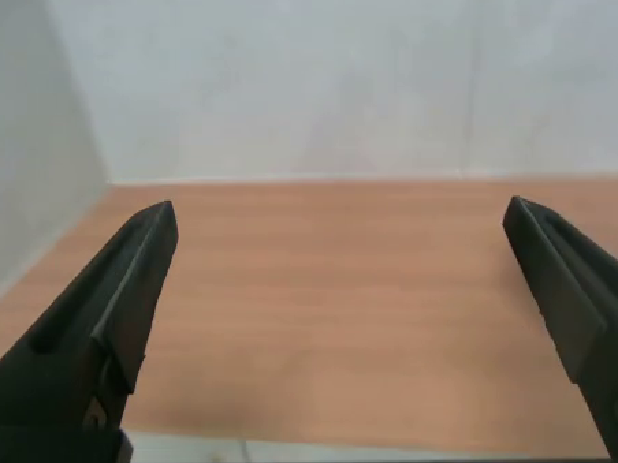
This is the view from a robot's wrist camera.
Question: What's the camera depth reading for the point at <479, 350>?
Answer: 21.3 inches

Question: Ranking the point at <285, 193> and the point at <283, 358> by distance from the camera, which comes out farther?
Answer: the point at <285, 193>

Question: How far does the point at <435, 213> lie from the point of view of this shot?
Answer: 31.2 inches

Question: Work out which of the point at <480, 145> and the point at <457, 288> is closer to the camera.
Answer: the point at <457, 288>

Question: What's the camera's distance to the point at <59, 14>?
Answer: 31.8 inches

